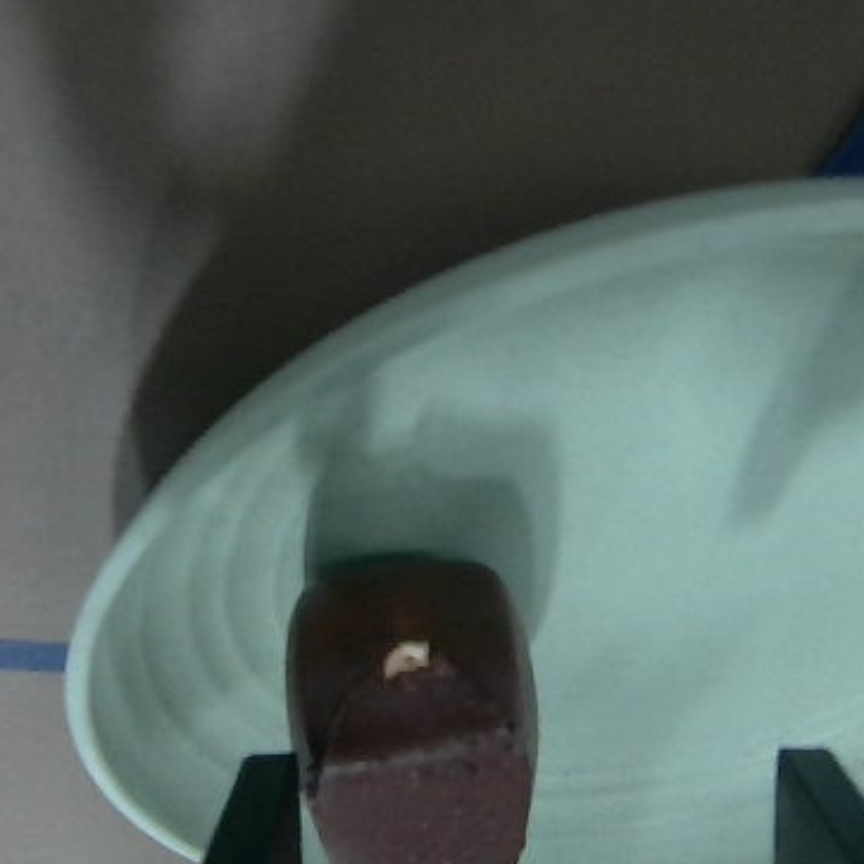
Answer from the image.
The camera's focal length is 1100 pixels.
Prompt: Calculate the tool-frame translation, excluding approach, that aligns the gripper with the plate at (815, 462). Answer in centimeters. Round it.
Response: Move the gripper 5cm right and 5cm up.

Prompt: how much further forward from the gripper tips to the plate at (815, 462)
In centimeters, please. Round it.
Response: I'd say 2cm.

